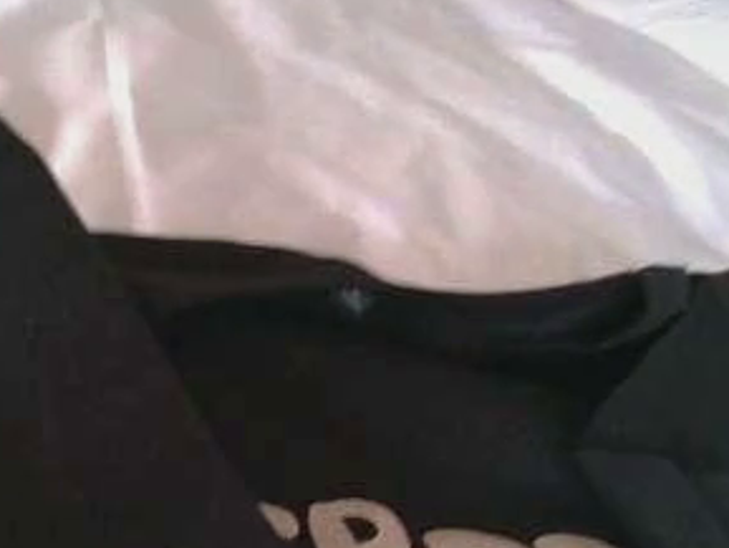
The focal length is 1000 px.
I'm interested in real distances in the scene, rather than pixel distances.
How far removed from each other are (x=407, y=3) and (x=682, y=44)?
1.216ft

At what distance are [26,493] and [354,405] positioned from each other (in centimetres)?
12.7

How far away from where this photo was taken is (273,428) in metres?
0.318

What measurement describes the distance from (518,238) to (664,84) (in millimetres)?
425

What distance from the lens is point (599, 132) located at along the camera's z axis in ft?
2.431

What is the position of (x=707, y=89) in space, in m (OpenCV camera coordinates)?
(0.293, -0.156, 0.921)

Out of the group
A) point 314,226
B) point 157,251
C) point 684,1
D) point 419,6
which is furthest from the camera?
point 684,1

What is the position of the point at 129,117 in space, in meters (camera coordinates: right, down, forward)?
(-0.116, -0.077, 0.493)

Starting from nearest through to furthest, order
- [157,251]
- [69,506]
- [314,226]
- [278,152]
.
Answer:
[69,506]
[157,251]
[314,226]
[278,152]

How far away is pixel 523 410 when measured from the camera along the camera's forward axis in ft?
1.206

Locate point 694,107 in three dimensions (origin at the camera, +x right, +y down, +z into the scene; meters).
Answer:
(0.257, -0.128, 0.834)

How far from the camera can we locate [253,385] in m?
0.332

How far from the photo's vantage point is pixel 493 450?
34.7 cm

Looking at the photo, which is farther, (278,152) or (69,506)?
(278,152)

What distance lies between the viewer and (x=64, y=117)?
0.473 m

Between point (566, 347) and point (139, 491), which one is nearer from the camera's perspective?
point (139, 491)

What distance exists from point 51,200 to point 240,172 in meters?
0.178

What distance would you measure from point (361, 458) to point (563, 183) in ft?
1.129

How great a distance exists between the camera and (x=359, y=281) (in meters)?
0.374

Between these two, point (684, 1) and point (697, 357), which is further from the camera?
point (684, 1)

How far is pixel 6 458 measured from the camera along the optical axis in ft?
0.840

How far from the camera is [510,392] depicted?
1.230ft

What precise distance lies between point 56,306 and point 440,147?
1.184 feet
